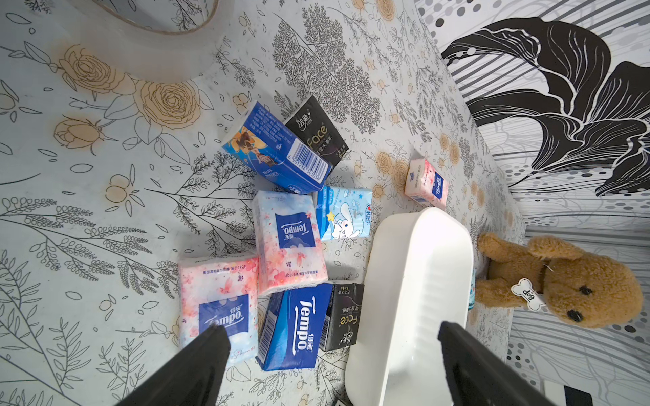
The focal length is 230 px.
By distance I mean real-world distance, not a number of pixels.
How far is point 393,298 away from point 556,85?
45.7 centimetres

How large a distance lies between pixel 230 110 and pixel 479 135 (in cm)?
52.8

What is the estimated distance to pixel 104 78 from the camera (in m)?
0.146

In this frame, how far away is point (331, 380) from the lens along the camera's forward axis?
25.9 cm

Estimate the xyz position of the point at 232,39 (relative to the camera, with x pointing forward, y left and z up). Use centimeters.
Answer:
(19.4, 8.1, 13.1)

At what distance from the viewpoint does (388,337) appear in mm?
220

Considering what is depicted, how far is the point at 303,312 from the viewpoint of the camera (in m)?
0.203

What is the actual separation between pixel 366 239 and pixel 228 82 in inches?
8.52

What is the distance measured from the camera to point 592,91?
0.378 m

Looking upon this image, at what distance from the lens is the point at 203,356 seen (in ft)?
0.259

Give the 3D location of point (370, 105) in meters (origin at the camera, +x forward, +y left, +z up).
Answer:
(0.295, -0.055, 0.120)

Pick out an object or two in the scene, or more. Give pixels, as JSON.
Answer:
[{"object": "clear ring", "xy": [148, 52]}]

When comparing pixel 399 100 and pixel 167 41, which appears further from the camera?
pixel 399 100

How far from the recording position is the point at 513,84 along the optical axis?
0.411 metres

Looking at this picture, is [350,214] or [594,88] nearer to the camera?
[350,214]

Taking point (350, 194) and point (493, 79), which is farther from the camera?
point (493, 79)

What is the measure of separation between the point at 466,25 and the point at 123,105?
464 mm

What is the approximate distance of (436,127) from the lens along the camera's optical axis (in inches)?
15.47
